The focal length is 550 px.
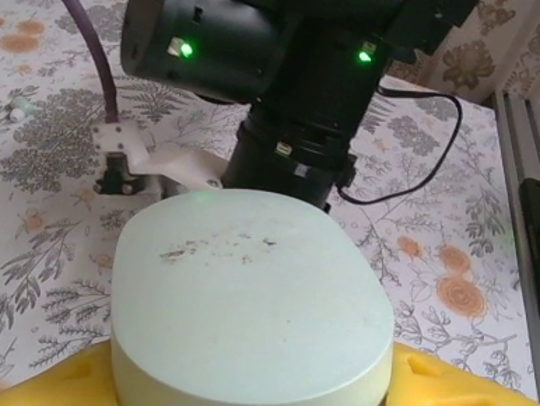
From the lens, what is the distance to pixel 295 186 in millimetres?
271

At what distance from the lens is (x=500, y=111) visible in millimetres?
698

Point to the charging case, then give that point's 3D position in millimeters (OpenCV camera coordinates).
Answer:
[248,315], at (-3, 14, 70)

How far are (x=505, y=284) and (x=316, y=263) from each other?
0.424 metres

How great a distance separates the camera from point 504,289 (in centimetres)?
45.4

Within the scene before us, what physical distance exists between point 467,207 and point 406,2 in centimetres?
34.9

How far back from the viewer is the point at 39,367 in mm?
310

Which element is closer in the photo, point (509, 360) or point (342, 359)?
point (342, 359)

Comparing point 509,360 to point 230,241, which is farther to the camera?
point 509,360

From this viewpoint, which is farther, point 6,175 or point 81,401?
point 6,175

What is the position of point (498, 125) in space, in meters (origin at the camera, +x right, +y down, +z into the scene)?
(0.277, -0.095, 0.673)

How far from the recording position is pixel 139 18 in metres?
0.225

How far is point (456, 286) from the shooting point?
1.456ft

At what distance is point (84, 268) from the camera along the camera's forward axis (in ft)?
1.207

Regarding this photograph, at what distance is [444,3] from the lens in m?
0.220

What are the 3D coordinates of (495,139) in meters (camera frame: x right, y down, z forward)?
(0.260, -0.074, 0.641)

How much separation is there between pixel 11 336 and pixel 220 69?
0.211 meters

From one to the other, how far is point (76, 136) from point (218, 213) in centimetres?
41.8
